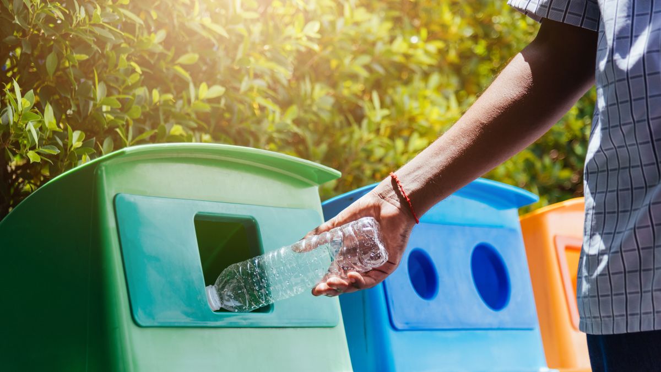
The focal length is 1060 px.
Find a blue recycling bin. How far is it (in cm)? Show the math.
Position in the image: (451, 290)
Edge pixels: (356, 369), (536, 198)
Apparent size = √((536 - 356)² + (369 - 198)²) = 248 px
Real size ≈ 38.0 cm
Distance = focal length · real size / apparent size = 1060 · 38.0 / 248 = 162.4 cm
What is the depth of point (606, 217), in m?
1.046
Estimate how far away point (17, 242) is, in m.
1.308
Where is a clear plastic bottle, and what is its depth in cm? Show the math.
Position in the image: (298, 266)
Edge pixels: (207, 299), (379, 237)
Apparent size = √((379 - 207)² + (299 - 237)²) = 183 px
Real size ≈ 24.1 cm
Distance = focal length · real size / apparent size = 1060 · 24.1 / 183 = 139.6 cm
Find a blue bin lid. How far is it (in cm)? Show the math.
Position in the image: (447, 210)
Edge pixels: (323, 204), (538, 198)
Apparent size = √((538 - 323)² + (204 - 198)²) = 215 px
Real size ≈ 34.2 cm
Distance = focal length · real size / apparent size = 1060 · 34.2 / 215 = 168.6 cm
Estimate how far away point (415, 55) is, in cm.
218.6
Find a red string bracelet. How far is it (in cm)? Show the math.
Position in the image: (404, 195)
Edge pixels: (392, 172), (419, 222)
Apparent size = √((419 - 392)² + (222 - 172)²) = 57 px
Real size ≈ 6.9 cm
Distance = focal length · real size / apparent size = 1060 · 6.9 / 57 = 128.3 cm
